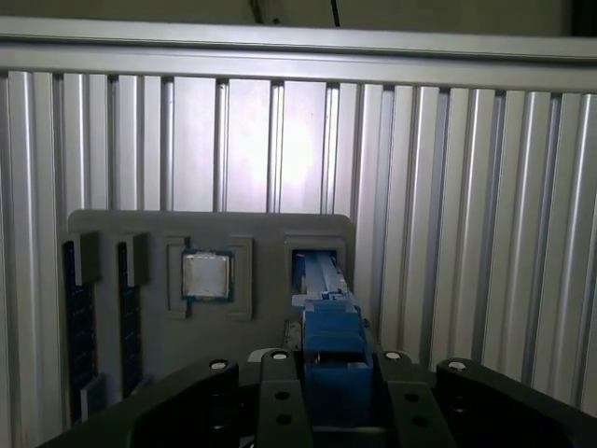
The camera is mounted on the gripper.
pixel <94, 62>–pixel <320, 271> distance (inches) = 8.6
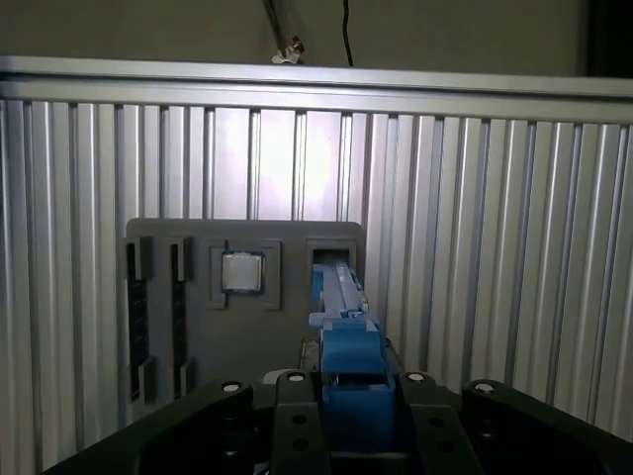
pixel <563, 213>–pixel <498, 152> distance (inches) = 3.1
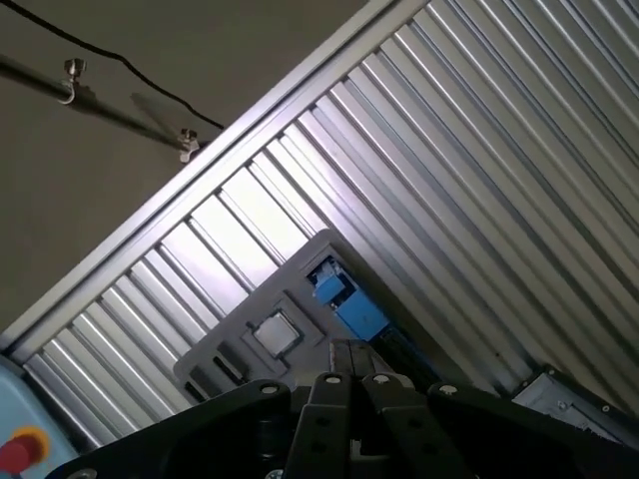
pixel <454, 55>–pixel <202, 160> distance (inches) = 10.1
